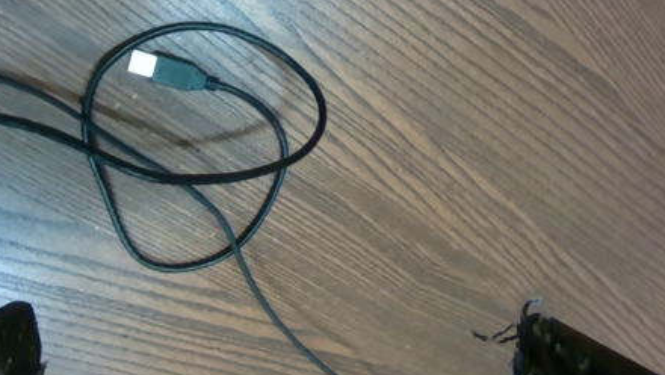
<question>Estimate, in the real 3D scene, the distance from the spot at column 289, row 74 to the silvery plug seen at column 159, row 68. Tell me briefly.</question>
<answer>About 76 millimetres, straight-line.</answer>
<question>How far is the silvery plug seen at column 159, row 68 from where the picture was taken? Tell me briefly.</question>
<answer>Approximately 256 millimetres.</answer>
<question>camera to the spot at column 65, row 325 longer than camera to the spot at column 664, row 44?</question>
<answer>nope</answer>
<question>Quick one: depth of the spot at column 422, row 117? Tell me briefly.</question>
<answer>Approximately 340 millimetres.</answer>
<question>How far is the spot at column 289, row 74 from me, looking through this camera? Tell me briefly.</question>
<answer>Approximately 291 millimetres.</answer>
